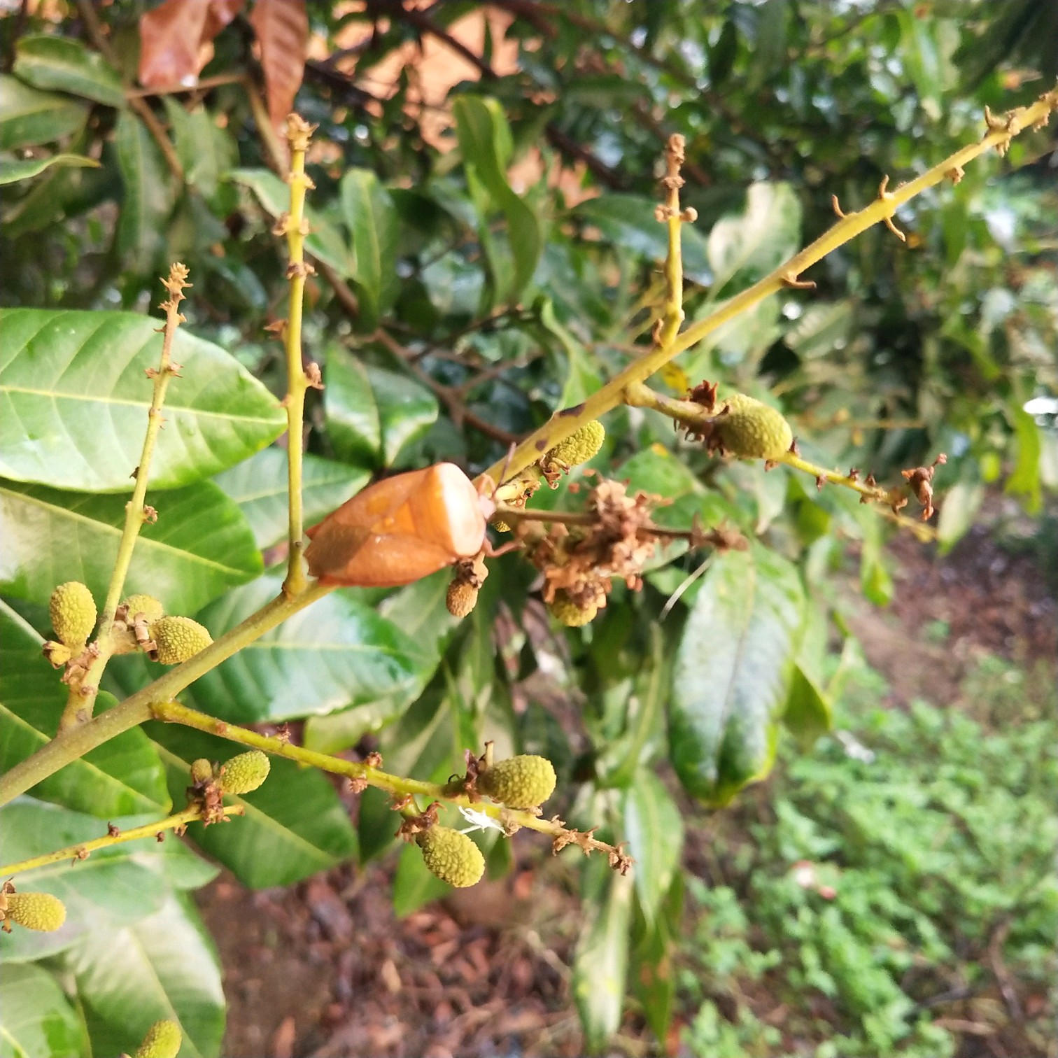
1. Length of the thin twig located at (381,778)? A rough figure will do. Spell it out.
sixty-six millimetres
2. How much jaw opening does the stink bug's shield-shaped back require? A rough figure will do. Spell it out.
twelve millimetres
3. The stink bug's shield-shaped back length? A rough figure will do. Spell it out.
twenty-one millimetres
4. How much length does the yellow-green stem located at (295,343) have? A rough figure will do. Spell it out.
sixty-three millimetres
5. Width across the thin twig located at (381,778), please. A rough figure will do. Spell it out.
two millimetres
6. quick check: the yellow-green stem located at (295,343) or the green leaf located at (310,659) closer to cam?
the yellow-green stem
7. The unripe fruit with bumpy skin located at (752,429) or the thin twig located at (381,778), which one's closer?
the unripe fruit with bumpy skin
